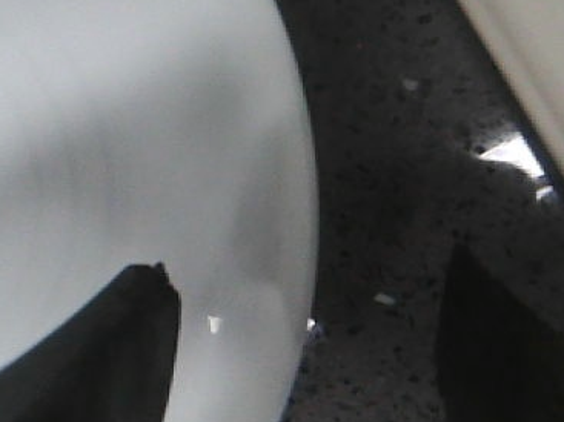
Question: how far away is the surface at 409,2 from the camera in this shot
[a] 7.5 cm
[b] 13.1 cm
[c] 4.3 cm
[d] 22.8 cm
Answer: [b]

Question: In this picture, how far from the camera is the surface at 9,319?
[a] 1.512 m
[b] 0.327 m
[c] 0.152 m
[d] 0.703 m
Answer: [c]

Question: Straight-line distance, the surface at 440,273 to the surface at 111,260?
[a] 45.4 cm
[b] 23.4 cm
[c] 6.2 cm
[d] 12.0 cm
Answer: [c]

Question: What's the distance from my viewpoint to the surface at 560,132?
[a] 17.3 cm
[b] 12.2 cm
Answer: [b]

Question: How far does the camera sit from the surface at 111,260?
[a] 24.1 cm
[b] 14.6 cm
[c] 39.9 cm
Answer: [b]

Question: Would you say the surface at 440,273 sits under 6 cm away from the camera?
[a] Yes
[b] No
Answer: [b]

